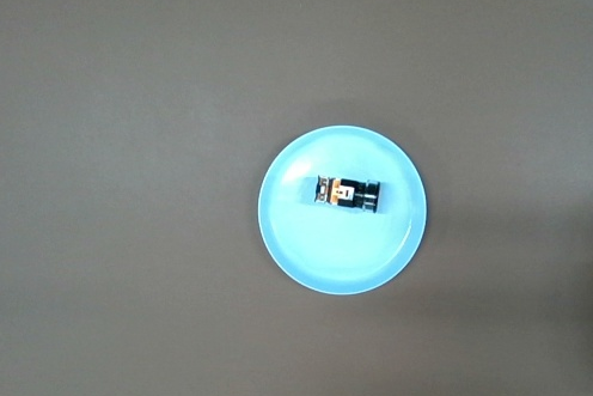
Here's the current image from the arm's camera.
| the blue plate @ (335, 250)_width | 7.3 inches. |
